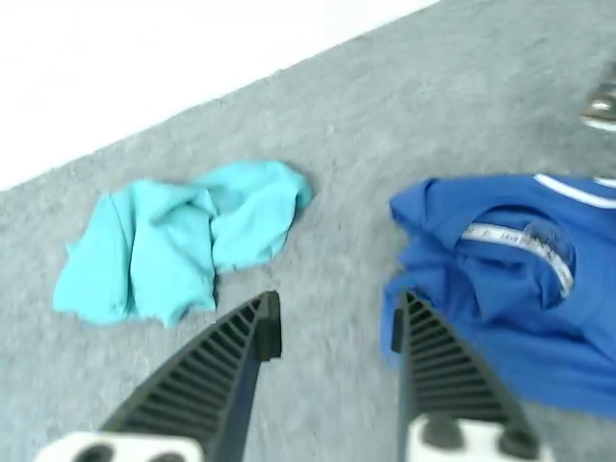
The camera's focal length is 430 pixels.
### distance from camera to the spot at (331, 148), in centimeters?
It's roughly 41.8 centimeters from the lens.

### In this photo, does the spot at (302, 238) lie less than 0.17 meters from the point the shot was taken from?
no

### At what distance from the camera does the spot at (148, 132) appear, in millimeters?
About 485 millimeters from the camera.

